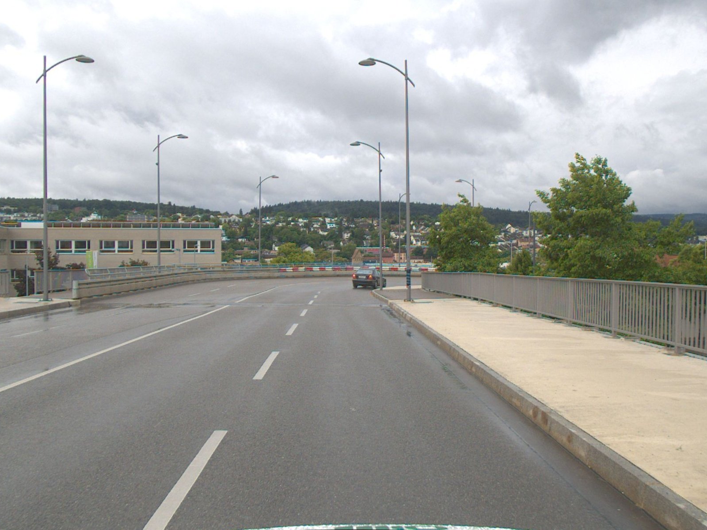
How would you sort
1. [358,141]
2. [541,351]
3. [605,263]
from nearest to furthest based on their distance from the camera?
1. [541,351]
2. [605,263]
3. [358,141]

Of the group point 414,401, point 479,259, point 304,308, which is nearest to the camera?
point 414,401

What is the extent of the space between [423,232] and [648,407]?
32.6m

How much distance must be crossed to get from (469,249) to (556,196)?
8.83m

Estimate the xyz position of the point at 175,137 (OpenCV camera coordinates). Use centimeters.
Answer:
(-1071, -732, 4280)

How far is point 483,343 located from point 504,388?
3577 millimetres

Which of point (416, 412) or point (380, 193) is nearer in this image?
point (416, 412)

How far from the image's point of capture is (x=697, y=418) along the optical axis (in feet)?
20.3

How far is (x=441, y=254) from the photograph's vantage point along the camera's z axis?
38948 millimetres

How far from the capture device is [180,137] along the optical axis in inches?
1680

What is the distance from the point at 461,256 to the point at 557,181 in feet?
29.7

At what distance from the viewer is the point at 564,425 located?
250 inches

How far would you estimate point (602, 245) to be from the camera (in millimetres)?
27793

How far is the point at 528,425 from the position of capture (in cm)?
702

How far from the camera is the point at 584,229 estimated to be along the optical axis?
1204 inches

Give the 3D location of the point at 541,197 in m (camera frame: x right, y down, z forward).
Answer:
(7.96, -2.74, 30.21)

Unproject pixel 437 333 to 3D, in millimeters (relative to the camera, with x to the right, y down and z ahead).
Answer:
(1692, 1303, 14341)

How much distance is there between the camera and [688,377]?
8270mm

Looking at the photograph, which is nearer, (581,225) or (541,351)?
(541,351)

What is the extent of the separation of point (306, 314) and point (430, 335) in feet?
22.7

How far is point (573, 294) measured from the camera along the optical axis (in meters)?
15.4

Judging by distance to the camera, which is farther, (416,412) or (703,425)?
(416,412)

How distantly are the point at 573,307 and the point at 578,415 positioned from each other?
9427 mm
